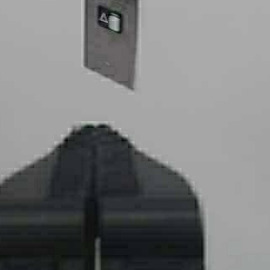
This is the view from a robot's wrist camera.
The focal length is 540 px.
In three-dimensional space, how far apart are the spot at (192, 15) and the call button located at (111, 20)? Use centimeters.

Roughly 14.6 cm.

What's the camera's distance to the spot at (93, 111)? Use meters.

Roughly 0.863 m.

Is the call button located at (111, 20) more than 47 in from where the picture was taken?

No.

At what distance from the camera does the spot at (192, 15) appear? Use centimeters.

Roughly 65.4 cm.

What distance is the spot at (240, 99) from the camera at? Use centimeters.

Roughly 65.1 cm.

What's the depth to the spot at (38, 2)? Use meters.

Roughly 0.858 m.

